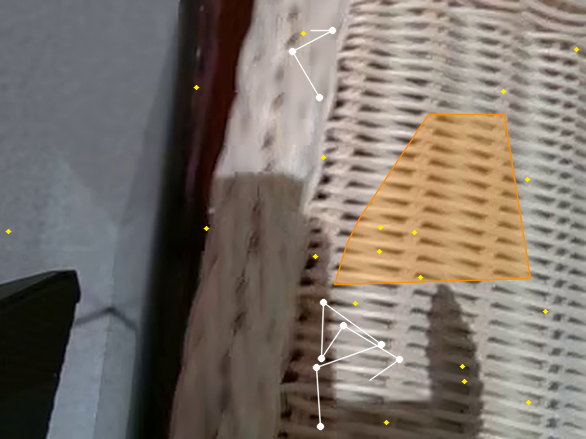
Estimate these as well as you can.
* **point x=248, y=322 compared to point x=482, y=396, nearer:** point x=248, y=322
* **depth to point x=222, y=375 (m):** 0.124
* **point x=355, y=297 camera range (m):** 0.184
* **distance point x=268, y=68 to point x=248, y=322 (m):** 0.057
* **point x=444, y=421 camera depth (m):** 0.183
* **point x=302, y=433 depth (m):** 0.176
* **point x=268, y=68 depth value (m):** 0.145
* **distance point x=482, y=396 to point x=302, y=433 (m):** 0.054
